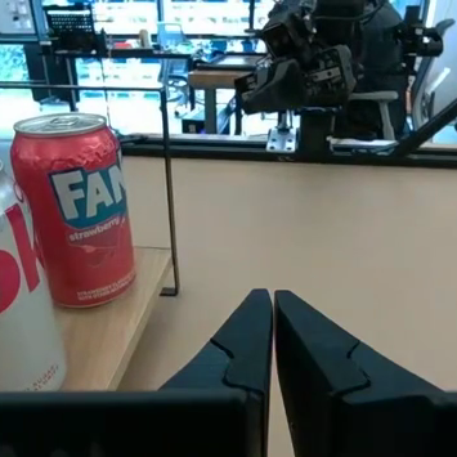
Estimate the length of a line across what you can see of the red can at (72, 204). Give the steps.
Actual span ≈ 12.6 cm
Opposite edges: (60, 114), (86, 306)
Span in pixels = sqrt((86 - 60)^2 + (306 - 114)^2) = 194 px
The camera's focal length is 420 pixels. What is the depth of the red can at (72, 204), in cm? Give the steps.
Distance from the camera = focal length * actual span / span in pixels = 420 * 12.6 / 194 = 27.3 cm
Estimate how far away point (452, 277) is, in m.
0.421
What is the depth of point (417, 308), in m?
0.375
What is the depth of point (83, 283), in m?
0.275
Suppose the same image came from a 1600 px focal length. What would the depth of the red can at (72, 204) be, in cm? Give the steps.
Distance from the camera = focal length * actual span / span in pixels = 1600 * 12.6 / 194 = 103.9 cm
